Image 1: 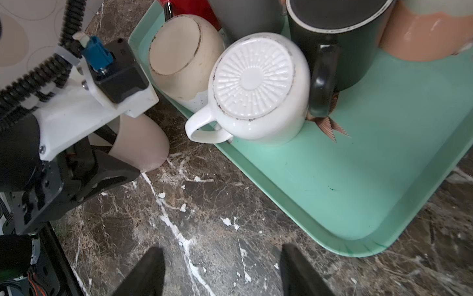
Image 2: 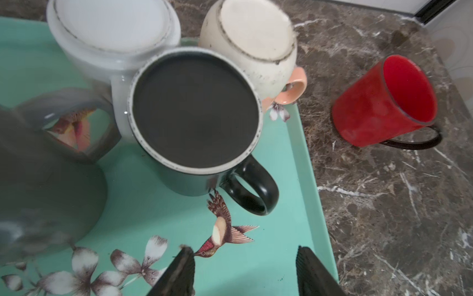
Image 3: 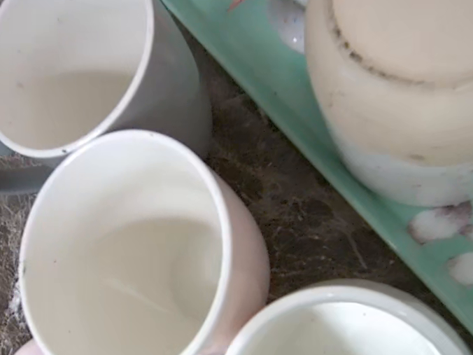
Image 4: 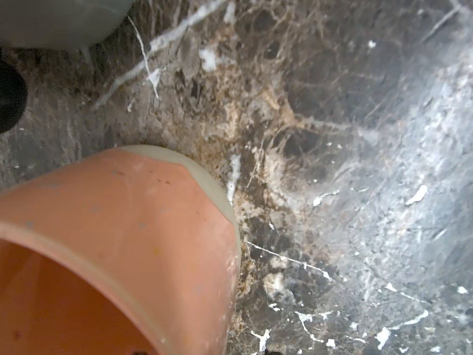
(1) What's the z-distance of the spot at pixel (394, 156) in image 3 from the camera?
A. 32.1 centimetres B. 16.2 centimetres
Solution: B
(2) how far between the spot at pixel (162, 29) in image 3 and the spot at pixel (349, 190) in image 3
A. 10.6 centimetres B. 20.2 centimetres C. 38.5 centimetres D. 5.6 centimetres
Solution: A
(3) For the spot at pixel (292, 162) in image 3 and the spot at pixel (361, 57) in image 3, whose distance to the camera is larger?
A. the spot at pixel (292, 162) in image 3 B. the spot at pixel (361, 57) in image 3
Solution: A
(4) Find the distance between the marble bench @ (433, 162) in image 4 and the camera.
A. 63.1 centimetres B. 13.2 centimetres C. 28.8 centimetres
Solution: B
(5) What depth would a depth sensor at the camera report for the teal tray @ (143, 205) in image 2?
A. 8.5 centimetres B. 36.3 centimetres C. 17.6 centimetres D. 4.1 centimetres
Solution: C
